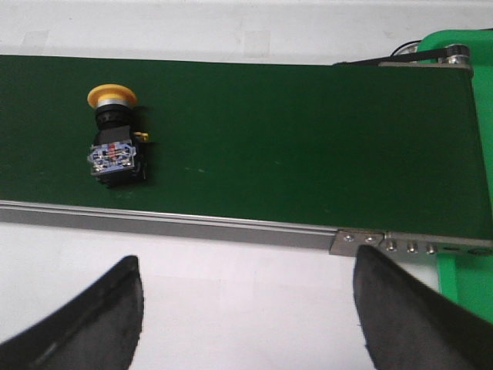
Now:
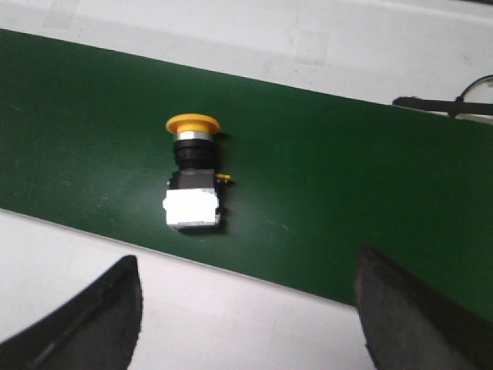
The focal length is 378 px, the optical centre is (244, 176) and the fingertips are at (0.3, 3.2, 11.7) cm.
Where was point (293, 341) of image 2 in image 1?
[273, 288]
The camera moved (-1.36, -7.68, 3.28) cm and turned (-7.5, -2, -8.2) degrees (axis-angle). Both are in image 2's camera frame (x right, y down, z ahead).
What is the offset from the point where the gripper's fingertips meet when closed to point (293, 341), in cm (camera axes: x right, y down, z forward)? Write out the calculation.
In image 1: (273, 288)
Lens distortion: small
With the camera's turn undone = (273, 288) rotated by (7.5, 2, 8.2) degrees = (273, 240)
Shift in y = 240 − 341 = -101 px
Pixels from centre = 240 − 176 = 64 px
Depth = (focal length × move down − pixels from centre × move ahead) ÷ shift = (378 × (-7.68) − 64 × 3.28) ÷ (-101) = (-2903.04 − 209.92) ÷ (-101) = -3112.96 ÷ (-101) = 30.8 cm
Right of the camera = (x − centre x) × depth ÷ focal length = (293 − 244) × 30.8 ÷ 378 = 4.0 cm
Down from the camera = (y − centre y) × depth ÷ focal length = (341 − 176) × 30.8 ÷ 378 = 13.4 cm
From the fingertips = (right, down, depth) − fingertips = (4.0, 13.4, 30.8) − (0.3, 3.2, 11.7) = (3.7, 10.2, 19.1) cm
Would closing now pinch that exact spot? no
